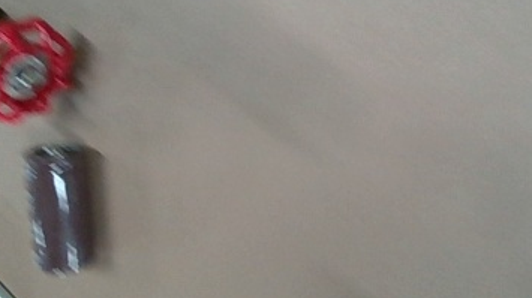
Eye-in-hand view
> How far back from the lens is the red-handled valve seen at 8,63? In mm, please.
254 mm
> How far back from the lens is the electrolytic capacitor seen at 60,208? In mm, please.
291 mm
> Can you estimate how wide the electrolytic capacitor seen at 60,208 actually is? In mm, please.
32 mm
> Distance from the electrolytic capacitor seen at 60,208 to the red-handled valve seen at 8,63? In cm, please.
7.8 cm
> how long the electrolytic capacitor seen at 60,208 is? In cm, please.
6.7 cm
